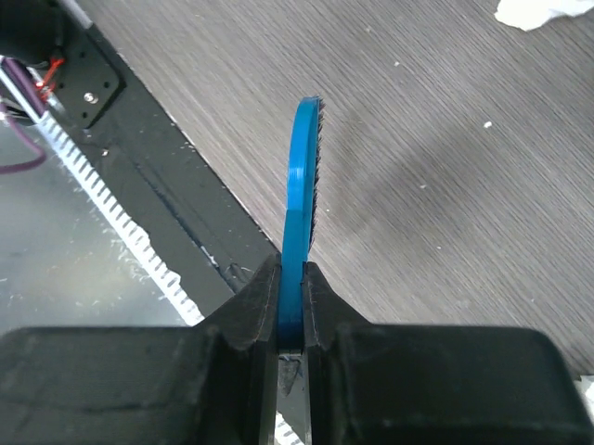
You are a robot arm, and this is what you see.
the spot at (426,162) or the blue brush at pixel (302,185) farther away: the spot at (426,162)
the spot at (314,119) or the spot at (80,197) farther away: the spot at (80,197)
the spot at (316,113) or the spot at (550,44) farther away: the spot at (550,44)
